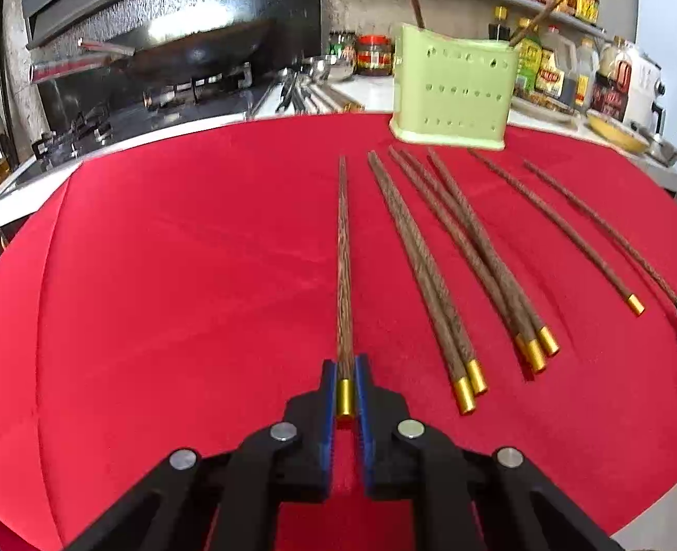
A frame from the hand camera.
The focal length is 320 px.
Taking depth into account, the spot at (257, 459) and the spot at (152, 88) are 677 millimeters apart.
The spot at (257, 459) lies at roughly 64 millimeters from the camera.
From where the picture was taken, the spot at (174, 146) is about 365 millimeters away.
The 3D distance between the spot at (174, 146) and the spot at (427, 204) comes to 337 millimeters.
